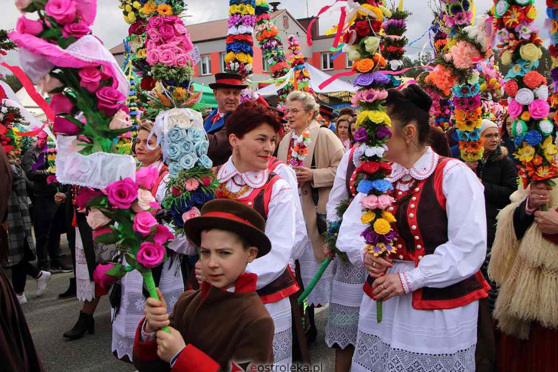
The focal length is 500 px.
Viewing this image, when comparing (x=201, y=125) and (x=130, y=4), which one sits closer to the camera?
(x=201, y=125)

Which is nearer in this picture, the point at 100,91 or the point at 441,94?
the point at 100,91

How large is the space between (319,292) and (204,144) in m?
2.30

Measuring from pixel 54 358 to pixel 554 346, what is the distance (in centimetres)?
412

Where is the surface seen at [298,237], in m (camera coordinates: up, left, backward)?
(-0.35, -0.13, -3.36)

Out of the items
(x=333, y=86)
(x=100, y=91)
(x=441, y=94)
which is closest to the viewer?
(x=100, y=91)

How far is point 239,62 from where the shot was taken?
5871mm

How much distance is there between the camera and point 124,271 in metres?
1.77

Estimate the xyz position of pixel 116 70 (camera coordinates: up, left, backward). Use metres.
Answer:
(0.41, 0.58, -1.77)

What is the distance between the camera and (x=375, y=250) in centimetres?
259

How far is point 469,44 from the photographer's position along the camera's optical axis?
138 inches

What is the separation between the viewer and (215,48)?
33994 mm

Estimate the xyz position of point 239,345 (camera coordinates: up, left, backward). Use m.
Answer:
(-0.65, 0.16, -2.03)

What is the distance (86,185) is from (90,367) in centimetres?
327

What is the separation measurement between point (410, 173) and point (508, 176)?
2.68m

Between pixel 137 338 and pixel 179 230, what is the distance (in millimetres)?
888

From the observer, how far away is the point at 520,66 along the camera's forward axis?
10.8 feet

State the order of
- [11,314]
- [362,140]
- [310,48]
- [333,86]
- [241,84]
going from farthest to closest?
1. [310,48]
2. [333,86]
3. [241,84]
4. [11,314]
5. [362,140]

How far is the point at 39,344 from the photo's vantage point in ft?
16.2

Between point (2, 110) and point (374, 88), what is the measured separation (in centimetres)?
441

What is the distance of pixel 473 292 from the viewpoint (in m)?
2.57

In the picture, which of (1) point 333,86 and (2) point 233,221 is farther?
(1) point 333,86

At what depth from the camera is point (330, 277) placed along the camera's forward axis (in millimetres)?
4090
